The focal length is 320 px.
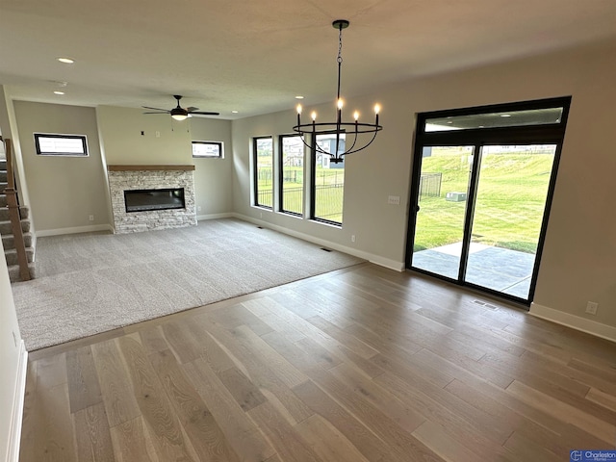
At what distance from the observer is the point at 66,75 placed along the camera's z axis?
13.1 ft

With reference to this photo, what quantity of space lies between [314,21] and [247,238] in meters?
4.77

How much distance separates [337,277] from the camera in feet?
15.0

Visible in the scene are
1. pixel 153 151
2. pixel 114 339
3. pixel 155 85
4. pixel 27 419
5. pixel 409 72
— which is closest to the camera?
pixel 27 419

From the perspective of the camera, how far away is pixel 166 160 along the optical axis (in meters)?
7.26

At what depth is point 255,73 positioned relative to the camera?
3844 millimetres

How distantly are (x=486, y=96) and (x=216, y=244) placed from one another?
16.0 ft

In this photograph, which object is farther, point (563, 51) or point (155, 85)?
point (155, 85)

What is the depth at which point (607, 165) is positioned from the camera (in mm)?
2920

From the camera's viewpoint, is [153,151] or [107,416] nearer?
[107,416]

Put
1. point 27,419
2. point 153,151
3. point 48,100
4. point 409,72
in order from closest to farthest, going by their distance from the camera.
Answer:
point 27,419
point 409,72
point 48,100
point 153,151

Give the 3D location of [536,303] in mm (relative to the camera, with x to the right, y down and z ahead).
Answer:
(2519, 801, 3514)

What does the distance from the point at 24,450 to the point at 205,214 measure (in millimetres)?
7013

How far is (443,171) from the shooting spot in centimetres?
433

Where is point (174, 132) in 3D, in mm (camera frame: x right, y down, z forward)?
(-3028, -2241, 7242)

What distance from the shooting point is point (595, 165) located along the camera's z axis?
9.80ft

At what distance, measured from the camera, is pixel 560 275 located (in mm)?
3320

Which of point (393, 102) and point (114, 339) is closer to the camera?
point (114, 339)

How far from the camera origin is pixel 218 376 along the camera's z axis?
2.46 metres

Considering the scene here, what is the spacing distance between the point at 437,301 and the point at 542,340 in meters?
1.06

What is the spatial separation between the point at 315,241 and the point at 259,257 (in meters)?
1.41

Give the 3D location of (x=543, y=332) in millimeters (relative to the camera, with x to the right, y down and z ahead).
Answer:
(2337, 1008, 3166)

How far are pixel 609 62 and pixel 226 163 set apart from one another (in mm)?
7572
